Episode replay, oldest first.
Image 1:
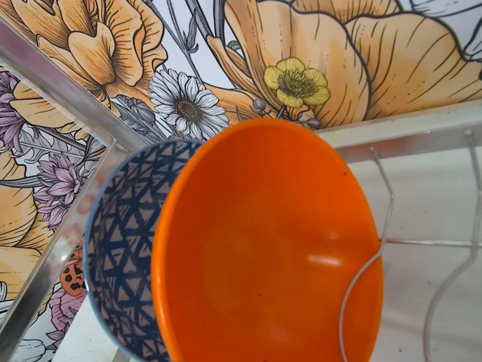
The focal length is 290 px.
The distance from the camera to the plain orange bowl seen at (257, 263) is one hundred thirty millimetres.
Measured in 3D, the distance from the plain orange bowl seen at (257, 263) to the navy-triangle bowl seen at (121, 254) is sixty-four millimetres.
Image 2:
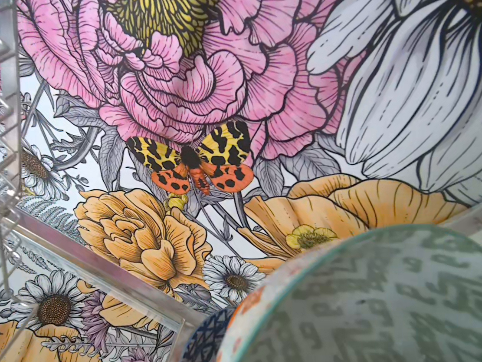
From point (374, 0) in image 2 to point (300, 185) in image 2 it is one hundred fifty-seven millimetres.
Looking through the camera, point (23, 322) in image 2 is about four hundred fifty millimetres away.
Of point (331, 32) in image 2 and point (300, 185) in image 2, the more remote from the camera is point (300, 185) in image 2.
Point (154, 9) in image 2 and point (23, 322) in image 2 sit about five hundred twelve millimetres from each other.
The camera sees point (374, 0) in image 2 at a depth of two hundred eleven millimetres.
